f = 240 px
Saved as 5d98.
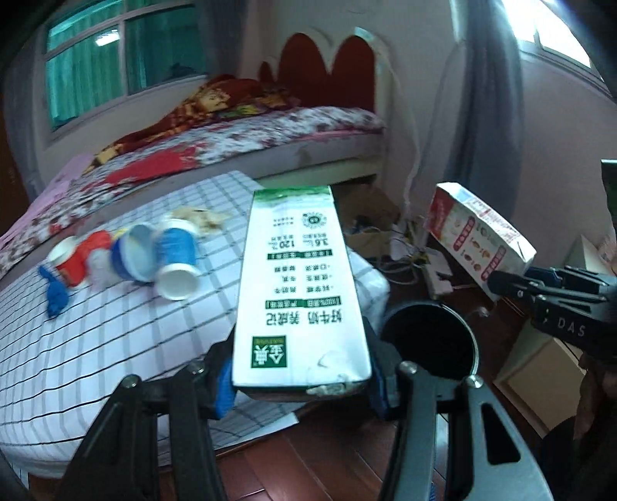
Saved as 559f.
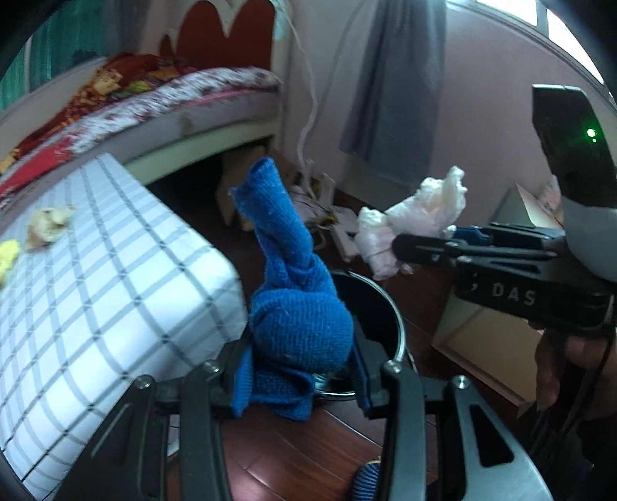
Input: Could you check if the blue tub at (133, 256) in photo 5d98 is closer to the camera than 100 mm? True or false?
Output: False.
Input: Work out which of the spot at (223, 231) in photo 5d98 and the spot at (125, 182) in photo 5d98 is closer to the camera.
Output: The spot at (223, 231) in photo 5d98.
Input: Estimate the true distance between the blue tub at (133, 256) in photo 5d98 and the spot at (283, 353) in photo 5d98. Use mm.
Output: Roughly 265 mm.
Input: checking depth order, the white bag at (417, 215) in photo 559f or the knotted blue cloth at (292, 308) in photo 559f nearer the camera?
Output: The knotted blue cloth.
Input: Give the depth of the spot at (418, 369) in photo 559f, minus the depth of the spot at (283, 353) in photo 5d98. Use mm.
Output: 462 mm.
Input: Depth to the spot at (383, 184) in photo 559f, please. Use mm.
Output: Roughly 821 mm.
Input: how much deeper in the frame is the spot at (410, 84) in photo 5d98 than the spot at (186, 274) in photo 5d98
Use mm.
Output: Roughly 457 mm.
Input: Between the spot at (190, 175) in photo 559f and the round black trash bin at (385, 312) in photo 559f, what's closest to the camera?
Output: The round black trash bin at (385, 312) in photo 559f.
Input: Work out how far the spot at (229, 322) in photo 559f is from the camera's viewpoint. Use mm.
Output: Roughly 210 mm.
